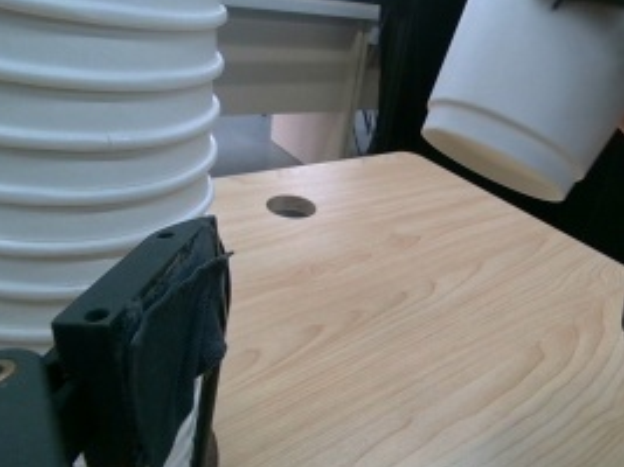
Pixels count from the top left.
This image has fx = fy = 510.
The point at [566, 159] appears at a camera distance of 16.1 centimeters.
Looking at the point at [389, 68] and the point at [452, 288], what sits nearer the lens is the point at [452, 288].
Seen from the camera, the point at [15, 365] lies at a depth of 6.9 centimeters.
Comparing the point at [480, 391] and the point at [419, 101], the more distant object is the point at [419, 101].
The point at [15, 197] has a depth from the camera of 12.5 centimeters.
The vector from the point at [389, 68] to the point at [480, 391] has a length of 147.7 centimeters.
